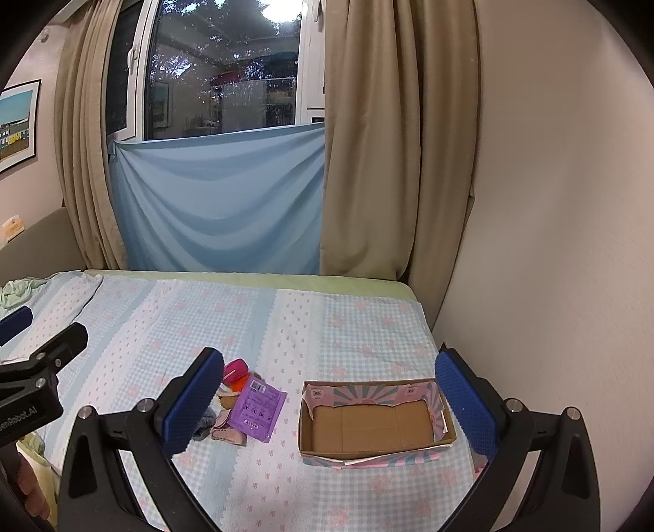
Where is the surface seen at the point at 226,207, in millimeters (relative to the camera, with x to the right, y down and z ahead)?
(-483, -325, 1089)

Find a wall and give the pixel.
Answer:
[552,246]

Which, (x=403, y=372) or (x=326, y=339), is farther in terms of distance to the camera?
(x=326, y=339)

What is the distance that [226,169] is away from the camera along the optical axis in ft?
3.256

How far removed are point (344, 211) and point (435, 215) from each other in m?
0.351

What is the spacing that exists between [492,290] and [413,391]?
16.96 inches

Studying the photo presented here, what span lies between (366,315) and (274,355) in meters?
0.340

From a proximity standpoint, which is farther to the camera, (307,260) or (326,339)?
(307,260)

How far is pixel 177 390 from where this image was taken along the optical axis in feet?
0.230

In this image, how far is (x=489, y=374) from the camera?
64.6cm

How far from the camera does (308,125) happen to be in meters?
0.896

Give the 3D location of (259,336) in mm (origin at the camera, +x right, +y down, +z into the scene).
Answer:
(-215, 186, 751)

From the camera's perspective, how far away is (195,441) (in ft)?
1.443

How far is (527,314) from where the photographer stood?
51.5cm

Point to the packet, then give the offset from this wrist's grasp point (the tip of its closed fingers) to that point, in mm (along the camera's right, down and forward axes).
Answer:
(256, 407), offset (-173, 275, 396)

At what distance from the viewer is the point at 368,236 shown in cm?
96.3

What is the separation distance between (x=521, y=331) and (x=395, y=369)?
382mm

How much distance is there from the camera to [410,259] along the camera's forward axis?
3.392ft

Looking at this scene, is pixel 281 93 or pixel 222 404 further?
pixel 281 93
